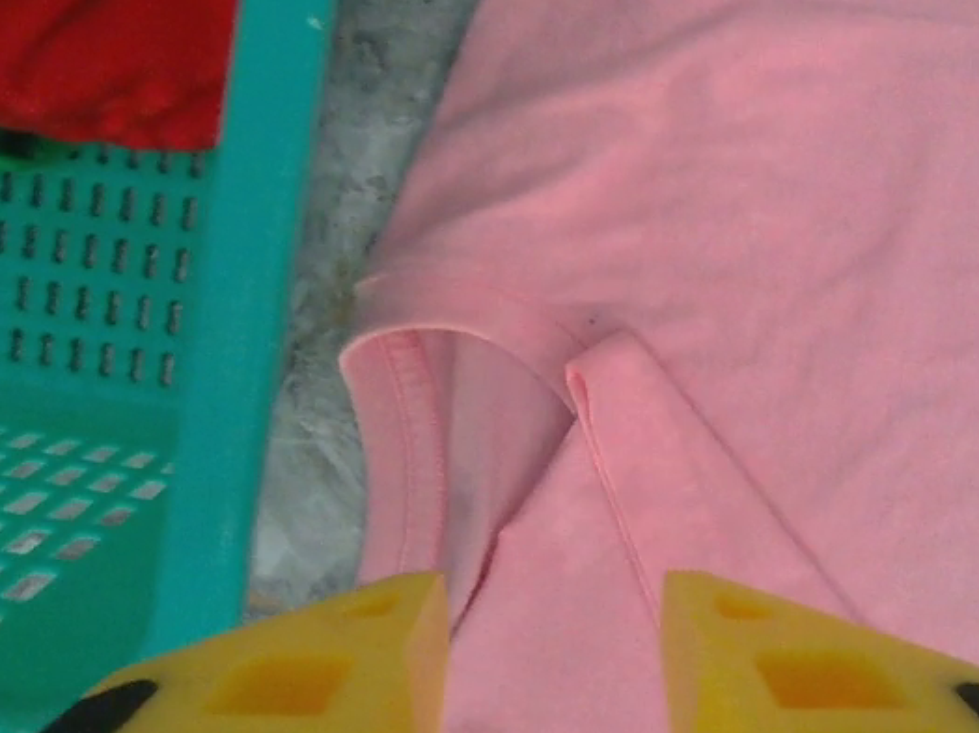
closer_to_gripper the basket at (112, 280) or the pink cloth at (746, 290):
the pink cloth
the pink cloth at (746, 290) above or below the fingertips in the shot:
above
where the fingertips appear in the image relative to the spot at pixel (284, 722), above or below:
above
